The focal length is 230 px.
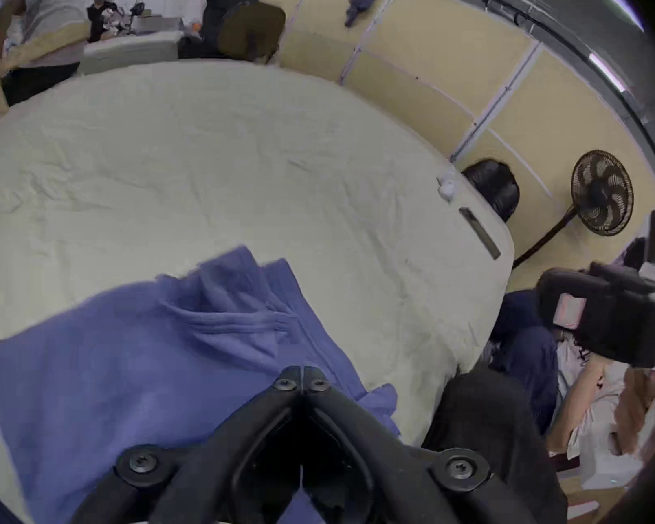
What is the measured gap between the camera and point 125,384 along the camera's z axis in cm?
9.7

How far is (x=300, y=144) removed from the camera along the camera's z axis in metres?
0.381

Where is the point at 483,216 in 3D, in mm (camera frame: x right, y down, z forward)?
(531, -154, 667)

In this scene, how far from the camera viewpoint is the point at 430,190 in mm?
531

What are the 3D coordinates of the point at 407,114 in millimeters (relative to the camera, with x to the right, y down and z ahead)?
(501, -890, 1183)

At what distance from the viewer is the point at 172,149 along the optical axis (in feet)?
0.808

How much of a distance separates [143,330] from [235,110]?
443 millimetres

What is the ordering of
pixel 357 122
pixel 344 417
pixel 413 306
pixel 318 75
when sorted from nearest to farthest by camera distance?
pixel 344 417
pixel 413 306
pixel 357 122
pixel 318 75

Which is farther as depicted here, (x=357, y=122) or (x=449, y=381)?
(x=357, y=122)

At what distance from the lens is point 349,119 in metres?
0.610

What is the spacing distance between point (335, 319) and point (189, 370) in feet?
0.439

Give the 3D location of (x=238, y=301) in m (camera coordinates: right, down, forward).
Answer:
(-0.062, 0.027, 0.151)

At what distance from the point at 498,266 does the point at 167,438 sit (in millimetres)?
681

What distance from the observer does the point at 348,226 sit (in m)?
0.300

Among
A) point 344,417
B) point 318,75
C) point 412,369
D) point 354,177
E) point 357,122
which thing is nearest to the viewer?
point 344,417

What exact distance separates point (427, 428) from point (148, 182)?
41.0 cm

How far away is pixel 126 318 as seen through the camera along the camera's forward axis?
0.359ft

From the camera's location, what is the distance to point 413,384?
8.29 inches

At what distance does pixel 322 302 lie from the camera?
0.219 meters

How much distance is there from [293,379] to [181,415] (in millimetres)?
100

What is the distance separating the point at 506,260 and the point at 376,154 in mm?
479

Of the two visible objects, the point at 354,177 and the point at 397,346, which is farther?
the point at 354,177

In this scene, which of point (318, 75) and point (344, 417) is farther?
point (318, 75)
